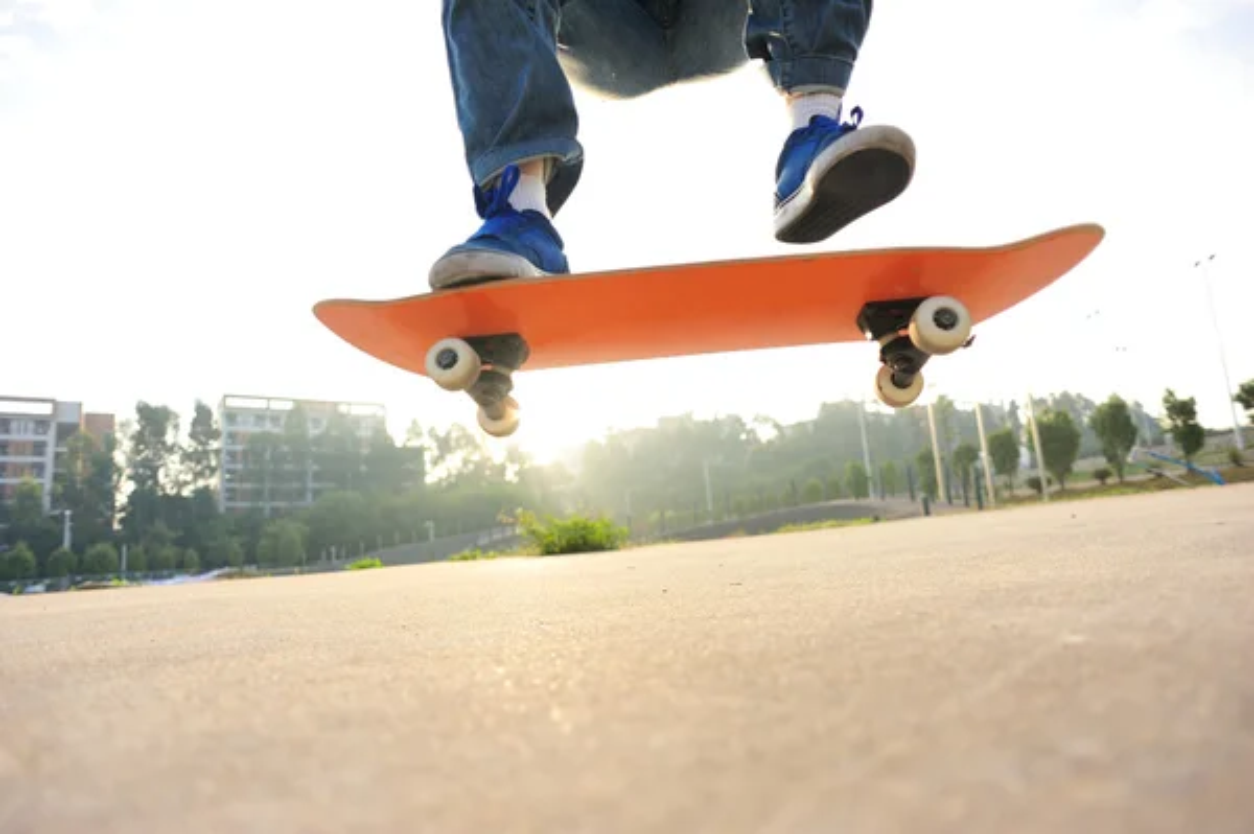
The skateboard sits 96.9 cm from the camera.
The skateboard truck at pixel (912, 341) sits 98.1 cm from the camera.
The blue sneaker at pixel (837, 176) sits 88.3 cm from the camera.
The spot at pixel (498, 182) sits 94.2 cm from the camera.
The spot at pixel (523, 197) sits 94.4 cm from the camera.
The spot at pixel (498, 95) sits 91.9 cm from the camera.
